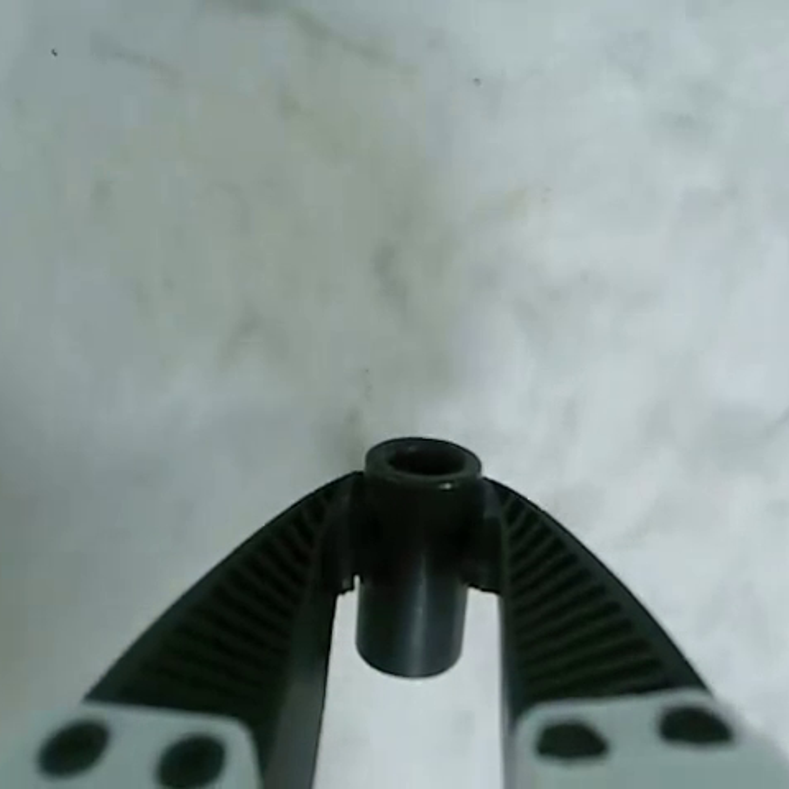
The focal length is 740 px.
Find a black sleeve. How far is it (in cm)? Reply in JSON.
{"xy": [416, 566], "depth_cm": 11.8}
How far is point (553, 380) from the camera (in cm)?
13.9
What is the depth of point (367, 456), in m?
0.12
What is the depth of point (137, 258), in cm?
13.2
